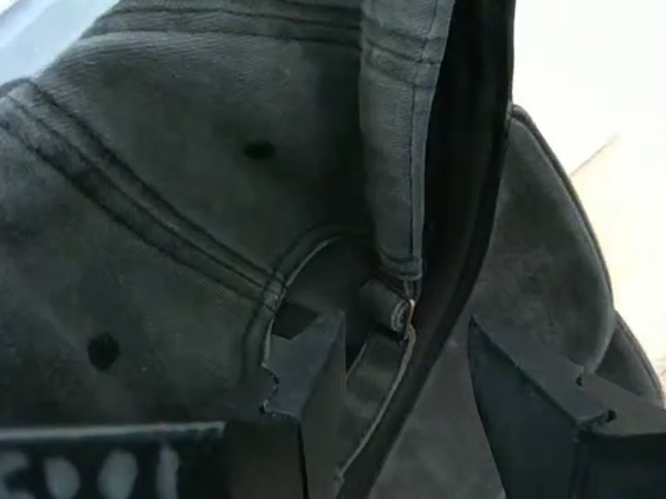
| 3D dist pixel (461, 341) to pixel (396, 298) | 31 millimetres |
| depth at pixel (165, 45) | 113 millimetres |
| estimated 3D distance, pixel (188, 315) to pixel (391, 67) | 84 millimetres |
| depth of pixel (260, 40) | 120 millimetres |
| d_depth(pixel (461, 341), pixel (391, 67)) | 42 millimetres |
